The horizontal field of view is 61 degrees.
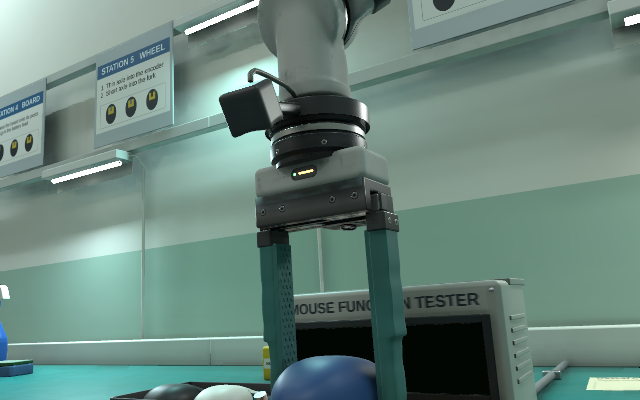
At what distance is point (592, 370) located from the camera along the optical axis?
79.1 cm

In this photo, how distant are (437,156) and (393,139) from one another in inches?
4.19

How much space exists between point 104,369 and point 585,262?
1070 millimetres

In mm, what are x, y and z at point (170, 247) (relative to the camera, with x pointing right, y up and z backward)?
(-399, -127, -1441)

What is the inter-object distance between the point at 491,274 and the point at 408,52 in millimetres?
495

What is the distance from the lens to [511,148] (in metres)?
1.010

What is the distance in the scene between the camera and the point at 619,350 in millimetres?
806

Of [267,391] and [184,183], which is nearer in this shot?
[267,391]

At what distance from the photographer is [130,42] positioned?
60.43 inches

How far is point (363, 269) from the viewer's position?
1.135 meters

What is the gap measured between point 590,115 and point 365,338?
0.720 metres

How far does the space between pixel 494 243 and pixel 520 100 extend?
0.273 m

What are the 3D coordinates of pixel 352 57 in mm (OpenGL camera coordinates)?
(74, 323, -1223)

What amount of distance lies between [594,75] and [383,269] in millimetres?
824

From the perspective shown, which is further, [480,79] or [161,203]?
[161,203]

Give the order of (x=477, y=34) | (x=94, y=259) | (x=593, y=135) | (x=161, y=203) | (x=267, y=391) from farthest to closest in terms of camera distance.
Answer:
(x=94, y=259), (x=161, y=203), (x=477, y=34), (x=593, y=135), (x=267, y=391)

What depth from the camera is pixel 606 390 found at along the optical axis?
624 mm

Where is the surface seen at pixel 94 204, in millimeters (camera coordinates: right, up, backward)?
(-684, -14, -1636)

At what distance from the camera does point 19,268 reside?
5.893 ft

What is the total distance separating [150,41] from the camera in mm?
1489

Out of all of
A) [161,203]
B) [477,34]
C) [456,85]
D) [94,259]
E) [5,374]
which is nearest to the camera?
[477,34]

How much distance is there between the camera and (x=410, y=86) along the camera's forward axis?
1.137m

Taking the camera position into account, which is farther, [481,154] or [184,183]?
[184,183]
